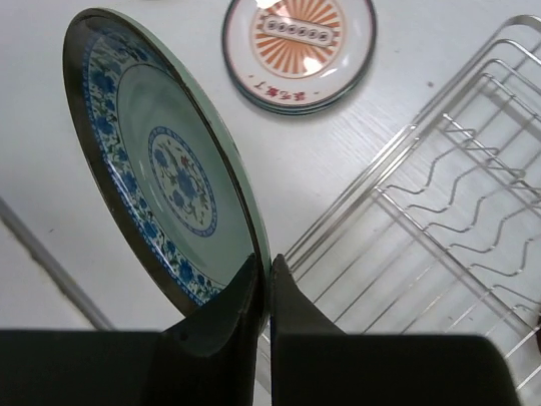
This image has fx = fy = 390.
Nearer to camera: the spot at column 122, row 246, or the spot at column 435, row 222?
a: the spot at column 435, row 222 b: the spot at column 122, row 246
a
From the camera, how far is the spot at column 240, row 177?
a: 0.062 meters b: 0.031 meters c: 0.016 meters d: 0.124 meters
d
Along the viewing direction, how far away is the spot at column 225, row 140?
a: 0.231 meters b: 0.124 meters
b
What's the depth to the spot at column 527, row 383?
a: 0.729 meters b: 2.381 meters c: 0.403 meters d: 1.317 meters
c
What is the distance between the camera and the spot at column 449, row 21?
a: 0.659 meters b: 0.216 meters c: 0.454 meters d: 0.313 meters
c
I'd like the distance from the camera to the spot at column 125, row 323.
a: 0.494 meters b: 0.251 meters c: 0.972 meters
a
